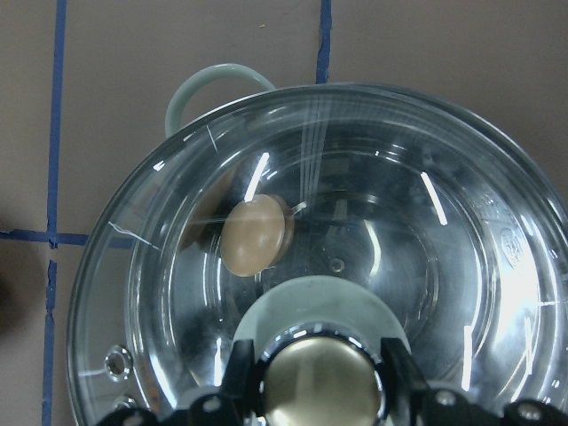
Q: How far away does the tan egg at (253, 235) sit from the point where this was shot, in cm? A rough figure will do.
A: 28 centimetres or so.
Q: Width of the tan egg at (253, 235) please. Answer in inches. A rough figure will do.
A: Looks like 2 inches.
